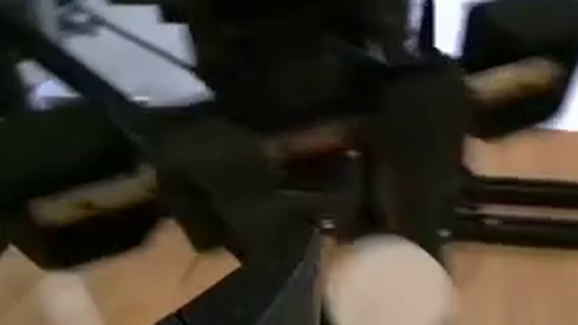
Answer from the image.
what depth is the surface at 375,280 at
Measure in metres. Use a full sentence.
Measured from the camera, the surface at 375,280 is 0.150 metres away.
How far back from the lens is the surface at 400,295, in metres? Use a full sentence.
Seen from the camera, the surface at 400,295 lies at a depth of 0.150 metres.
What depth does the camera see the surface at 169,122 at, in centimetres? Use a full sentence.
The surface at 169,122 lies at roughly 19.8 centimetres from the camera.
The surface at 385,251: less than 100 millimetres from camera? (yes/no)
no
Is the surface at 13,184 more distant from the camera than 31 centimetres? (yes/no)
no
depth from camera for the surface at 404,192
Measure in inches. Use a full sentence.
The surface at 404,192 is at a depth of 7.3 inches.
